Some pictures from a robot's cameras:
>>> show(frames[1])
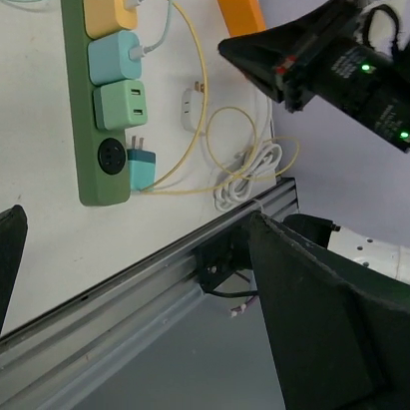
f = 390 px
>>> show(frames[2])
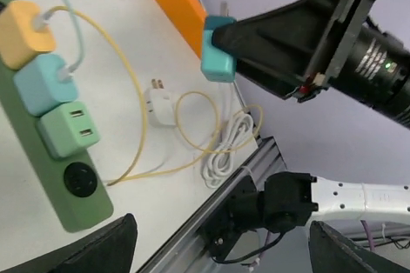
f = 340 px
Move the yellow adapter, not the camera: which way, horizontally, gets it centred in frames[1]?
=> Right
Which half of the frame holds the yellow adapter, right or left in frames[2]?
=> Left
